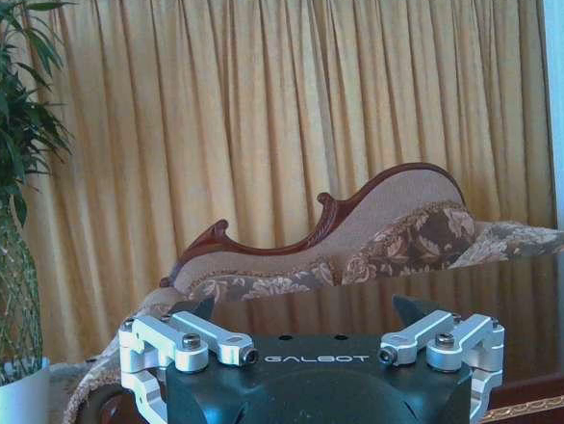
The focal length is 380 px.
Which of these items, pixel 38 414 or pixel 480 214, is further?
pixel 480 214

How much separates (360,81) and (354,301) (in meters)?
2.203

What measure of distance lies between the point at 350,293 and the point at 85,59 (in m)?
2.329

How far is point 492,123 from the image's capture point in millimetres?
2762

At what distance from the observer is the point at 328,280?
1810 mm

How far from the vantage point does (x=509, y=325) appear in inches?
21.34

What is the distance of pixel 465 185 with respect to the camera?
9.060 feet

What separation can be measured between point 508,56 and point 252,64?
6.185 ft

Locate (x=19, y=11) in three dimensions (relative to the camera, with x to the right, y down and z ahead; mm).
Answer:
(-1524, -1168, 2213)

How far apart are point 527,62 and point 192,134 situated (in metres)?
2.482

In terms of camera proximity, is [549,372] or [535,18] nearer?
[549,372]

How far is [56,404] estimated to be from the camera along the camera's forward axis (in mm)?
2067

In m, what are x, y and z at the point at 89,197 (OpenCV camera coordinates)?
(-1.193, -0.093, 2.361)

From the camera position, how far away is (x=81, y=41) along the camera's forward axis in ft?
7.580

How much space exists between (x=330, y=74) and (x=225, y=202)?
1.121 meters

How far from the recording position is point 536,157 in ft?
9.262

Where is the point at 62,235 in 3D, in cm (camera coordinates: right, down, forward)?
(-135.7, 14.6, 234.2)

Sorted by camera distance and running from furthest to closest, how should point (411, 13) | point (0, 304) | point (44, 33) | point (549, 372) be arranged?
point (411, 13) → point (44, 33) → point (0, 304) → point (549, 372)

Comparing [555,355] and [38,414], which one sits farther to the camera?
[38,414]

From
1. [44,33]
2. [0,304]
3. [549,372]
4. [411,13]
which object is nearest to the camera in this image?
[549,372]

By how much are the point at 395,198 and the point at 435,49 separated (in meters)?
1.347

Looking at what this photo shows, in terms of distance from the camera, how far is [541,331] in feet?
1.696

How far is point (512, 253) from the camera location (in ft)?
4.865
